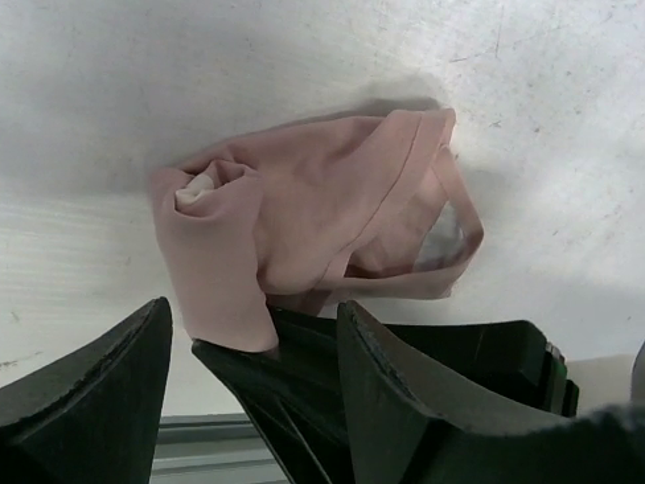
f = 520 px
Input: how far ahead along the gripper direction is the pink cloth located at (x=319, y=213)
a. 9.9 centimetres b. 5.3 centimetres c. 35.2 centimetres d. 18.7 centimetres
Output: b. 5.3 centimetres
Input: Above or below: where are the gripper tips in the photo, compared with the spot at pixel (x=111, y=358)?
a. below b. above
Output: b. above
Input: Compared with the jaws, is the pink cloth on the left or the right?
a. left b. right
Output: b. right
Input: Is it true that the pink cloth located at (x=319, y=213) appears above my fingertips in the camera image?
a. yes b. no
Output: a. yes
